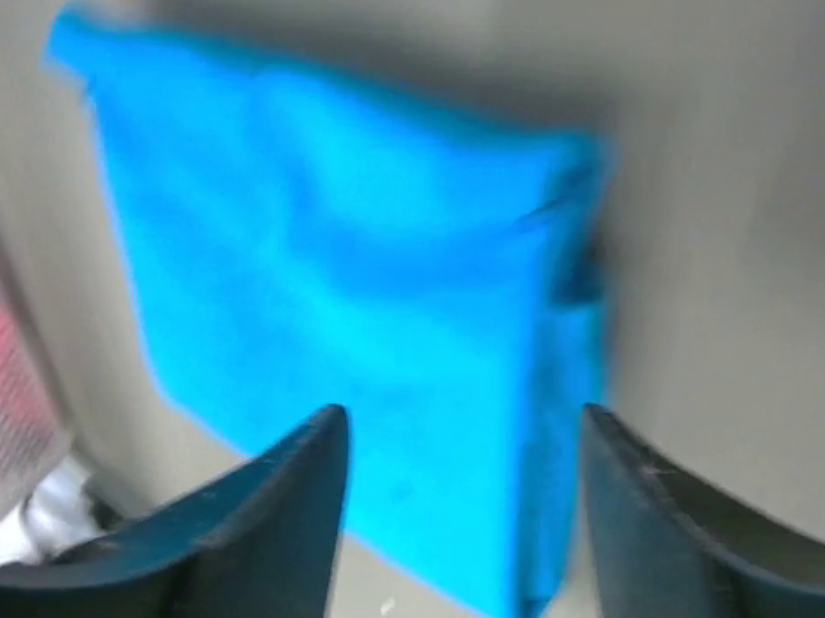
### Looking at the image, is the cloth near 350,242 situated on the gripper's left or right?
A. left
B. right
A

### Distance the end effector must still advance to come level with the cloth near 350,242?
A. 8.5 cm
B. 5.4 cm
A

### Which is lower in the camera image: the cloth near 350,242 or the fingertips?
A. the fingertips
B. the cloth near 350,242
A

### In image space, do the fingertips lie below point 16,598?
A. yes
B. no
B

